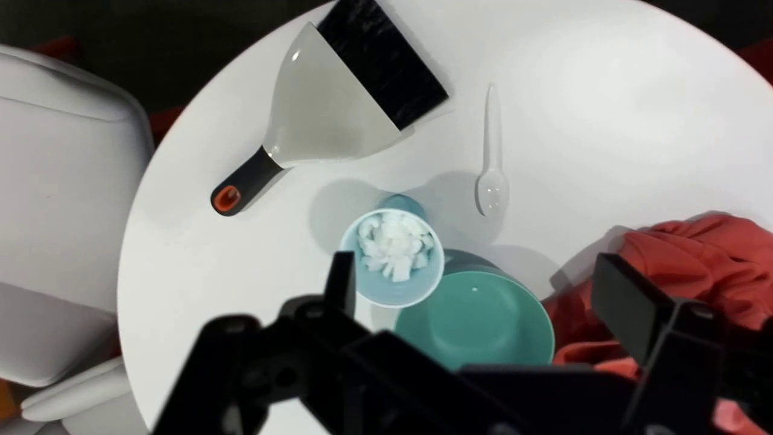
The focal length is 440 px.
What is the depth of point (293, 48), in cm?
44.7
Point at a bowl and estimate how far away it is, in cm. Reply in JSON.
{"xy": [483, 321], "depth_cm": 53.8}
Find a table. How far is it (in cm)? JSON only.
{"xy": [604, 151], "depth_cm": 47.3}
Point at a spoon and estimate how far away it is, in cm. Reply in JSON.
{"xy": [493, 151], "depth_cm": 48.4}
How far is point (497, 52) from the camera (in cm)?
45.6
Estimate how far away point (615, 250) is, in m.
0.50
